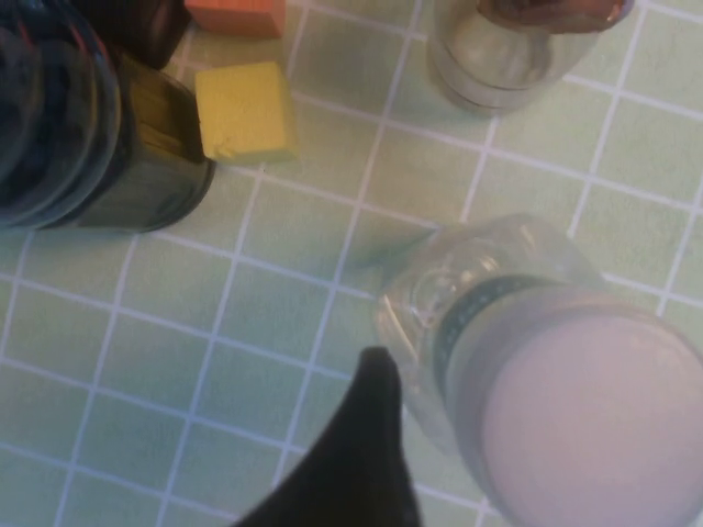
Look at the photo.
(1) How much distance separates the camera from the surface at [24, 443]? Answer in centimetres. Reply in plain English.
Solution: Roughly 31.9 centimetres from the viewpoint.
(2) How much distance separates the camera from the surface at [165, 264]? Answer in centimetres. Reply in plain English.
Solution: 31.8 centimetres.
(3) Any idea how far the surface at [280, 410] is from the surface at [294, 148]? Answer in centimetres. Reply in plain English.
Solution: Around 12.3 centimetres.
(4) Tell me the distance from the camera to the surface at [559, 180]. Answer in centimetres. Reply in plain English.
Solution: Approximately 31.0 centimetres.
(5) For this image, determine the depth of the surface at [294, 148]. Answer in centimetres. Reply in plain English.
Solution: Maybe 29.7 centimetres.
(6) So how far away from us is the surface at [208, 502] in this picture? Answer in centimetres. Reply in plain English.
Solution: Around 31.5 centimetres.
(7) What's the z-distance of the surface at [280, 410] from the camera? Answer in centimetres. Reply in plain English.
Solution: It's about 31.5 centimetres away.
